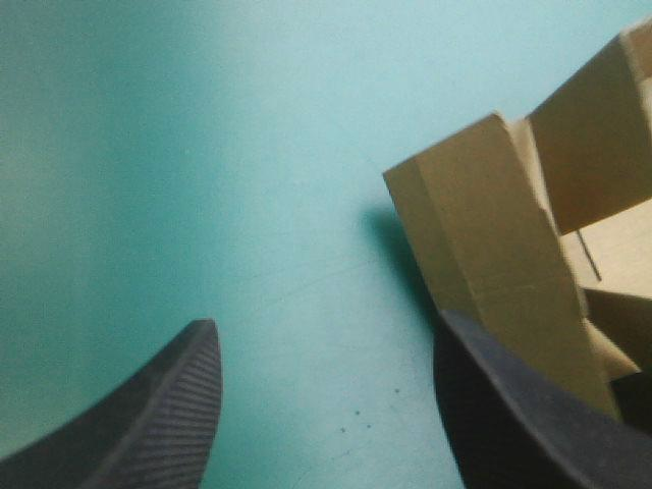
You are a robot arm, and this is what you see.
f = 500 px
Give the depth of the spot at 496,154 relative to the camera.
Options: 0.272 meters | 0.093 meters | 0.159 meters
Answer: 0.272 meters
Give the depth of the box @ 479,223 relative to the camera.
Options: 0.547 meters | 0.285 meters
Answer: 0.285 meters
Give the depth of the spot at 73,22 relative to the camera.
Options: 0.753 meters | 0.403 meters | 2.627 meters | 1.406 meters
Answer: 0.403 meters
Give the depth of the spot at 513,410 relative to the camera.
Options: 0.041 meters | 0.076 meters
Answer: 0.076 meters
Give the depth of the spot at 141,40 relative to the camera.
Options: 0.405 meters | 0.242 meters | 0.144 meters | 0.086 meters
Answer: 0.405 meters
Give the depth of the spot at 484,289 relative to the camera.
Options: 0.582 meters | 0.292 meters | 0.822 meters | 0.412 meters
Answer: 0.292 meters
